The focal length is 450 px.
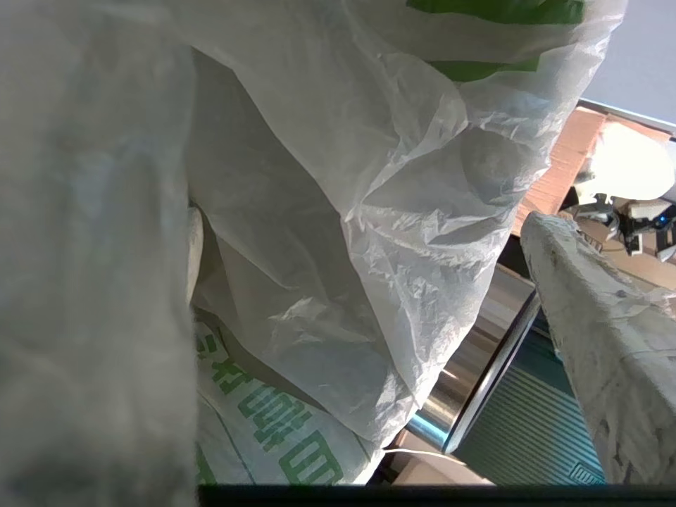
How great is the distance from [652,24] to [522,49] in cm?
80.9

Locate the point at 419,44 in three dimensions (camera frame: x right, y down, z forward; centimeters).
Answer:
(2.1, -5.3, 11.7)

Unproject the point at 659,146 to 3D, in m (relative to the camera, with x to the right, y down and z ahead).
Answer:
(0.666, -0.223, 0.955)

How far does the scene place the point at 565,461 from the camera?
107.1 centimetres

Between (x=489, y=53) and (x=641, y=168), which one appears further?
(x=641, y=168)

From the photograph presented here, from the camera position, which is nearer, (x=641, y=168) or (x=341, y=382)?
(x=341, y=382)

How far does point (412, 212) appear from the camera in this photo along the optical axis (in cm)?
11.8

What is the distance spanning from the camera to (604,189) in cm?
102.9

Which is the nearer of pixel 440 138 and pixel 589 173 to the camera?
pixel 440 138

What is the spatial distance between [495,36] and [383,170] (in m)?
0.042

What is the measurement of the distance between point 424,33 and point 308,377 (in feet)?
0.324

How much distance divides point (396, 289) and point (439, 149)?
3.8 cm

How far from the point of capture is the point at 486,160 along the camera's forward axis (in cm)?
11.8

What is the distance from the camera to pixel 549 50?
0.358 feet

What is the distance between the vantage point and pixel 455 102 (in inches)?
4.46

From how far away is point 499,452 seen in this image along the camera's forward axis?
1127 mm

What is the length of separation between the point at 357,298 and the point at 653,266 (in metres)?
3.450

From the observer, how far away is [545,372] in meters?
1.176

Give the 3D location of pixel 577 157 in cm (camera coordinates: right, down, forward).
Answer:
(48.5, -19.5, 93.5)

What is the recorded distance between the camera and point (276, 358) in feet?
0.440

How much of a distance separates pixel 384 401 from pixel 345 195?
6.3 centimetres
